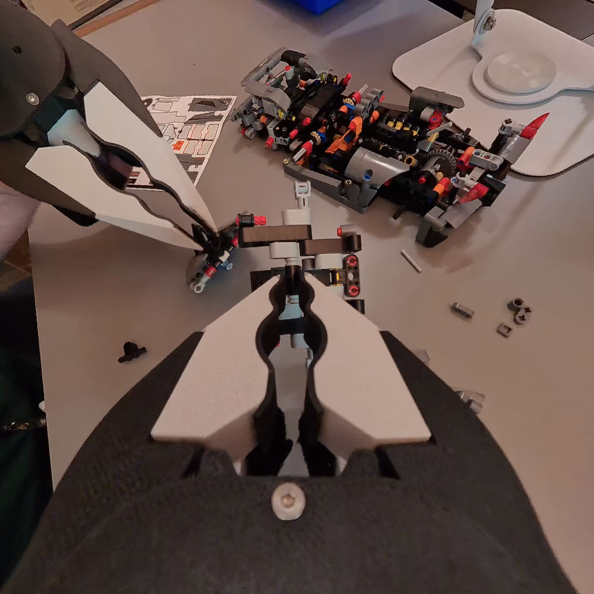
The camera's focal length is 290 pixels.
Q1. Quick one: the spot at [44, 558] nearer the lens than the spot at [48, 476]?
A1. Yes

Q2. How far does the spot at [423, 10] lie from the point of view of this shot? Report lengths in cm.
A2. The camera is 38.4 centimetres from the spot at [423, 10].

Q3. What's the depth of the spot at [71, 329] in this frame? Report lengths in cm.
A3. It's about 26.4 centimetres away.

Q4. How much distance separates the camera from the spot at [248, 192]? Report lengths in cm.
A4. Roughly 30.2 centimetres from the viewpoint.

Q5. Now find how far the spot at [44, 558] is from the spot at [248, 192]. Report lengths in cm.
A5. It's about 29.9 centimetres.

